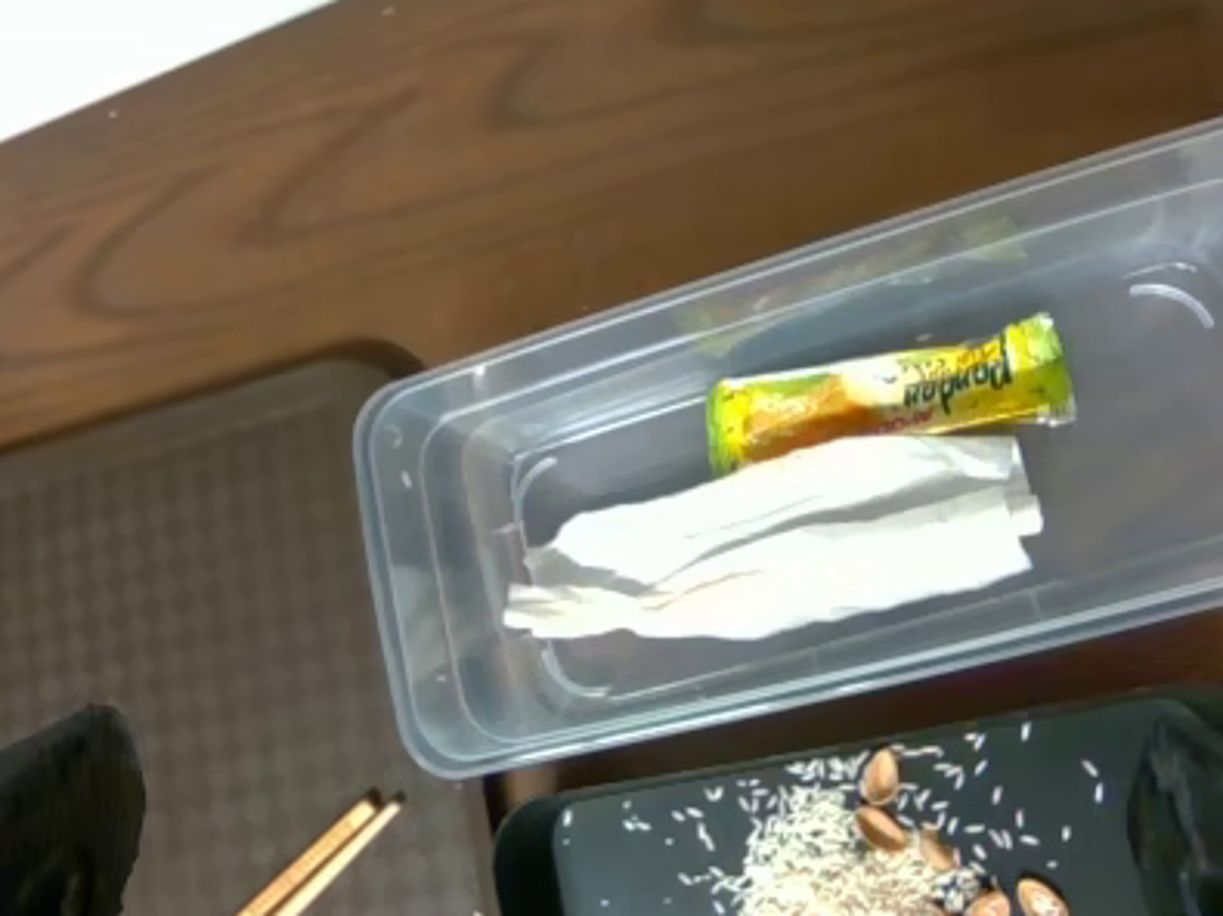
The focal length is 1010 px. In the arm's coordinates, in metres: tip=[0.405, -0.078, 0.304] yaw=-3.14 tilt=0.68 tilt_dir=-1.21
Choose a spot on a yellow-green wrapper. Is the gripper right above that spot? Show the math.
Yellow-green wrapper: at (992, 379)
Going straight down, the gripper lands at: (836, 679)
Offset right in the image ≈ 0.059 m
Offset up in the image ≈ 0.108 m
Image right, in the arm's axes = (cos(yaw), sin(yaw)) = (cos(-3.14), sin(-3.14)) = (-1.000, -0.002)
Image up, in the arm's axes = (-sin(yaw), cos(yaw)) = (0.002, -1.000)
Move = offset right × image right + offset up × image up = 0.059 × (-1.000, -0.002) + 0.108 × (0.002, -1.000) = (-0.059, -0.108) m
Target = tip + move = (0.405, -0.078) + (-0.059, -0.108) = (0.346, -0.186) m
Length of the move = √((-0.059)² + (-0.108)²) = 0.123 m
Lined up (within 0.02 m)? 0.123 ≥ 0.02, so no
